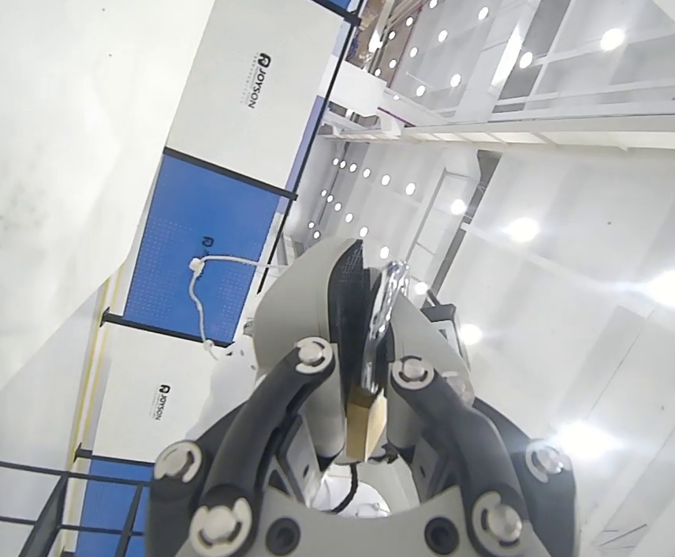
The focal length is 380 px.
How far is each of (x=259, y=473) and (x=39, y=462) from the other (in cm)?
375.0

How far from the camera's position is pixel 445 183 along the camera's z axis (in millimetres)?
6555

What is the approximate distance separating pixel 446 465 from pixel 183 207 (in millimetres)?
3280

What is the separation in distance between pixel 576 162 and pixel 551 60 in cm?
145.7

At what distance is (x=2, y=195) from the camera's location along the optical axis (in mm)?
240

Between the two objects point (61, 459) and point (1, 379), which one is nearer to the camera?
point (1, 379)

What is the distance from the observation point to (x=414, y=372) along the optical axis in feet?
0.293

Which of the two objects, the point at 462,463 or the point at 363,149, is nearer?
the point at 462,463

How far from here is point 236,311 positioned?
3.350 metres

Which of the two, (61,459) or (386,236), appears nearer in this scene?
(61,459)

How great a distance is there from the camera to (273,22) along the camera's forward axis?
2.623 meters

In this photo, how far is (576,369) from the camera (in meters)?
4.189

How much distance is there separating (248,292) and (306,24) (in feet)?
6.888

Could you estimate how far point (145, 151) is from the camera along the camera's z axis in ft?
1.719

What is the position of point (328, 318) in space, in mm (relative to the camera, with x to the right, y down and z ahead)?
(-2, 11, 104)

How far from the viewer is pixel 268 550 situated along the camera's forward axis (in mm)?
61

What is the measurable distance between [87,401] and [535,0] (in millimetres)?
7321

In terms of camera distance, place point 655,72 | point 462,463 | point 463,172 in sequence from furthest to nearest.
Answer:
point 463,172 > point 655,72 > point 462,463

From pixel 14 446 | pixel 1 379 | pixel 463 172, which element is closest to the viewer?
pixel 1 379

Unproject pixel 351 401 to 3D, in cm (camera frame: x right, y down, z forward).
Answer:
(0.4, 3.8, 11.5)

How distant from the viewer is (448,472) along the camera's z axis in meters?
0.075

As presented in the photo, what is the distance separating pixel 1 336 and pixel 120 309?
3426mm

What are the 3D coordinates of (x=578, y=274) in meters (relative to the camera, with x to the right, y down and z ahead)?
(2.968, -0.052, 4.361)
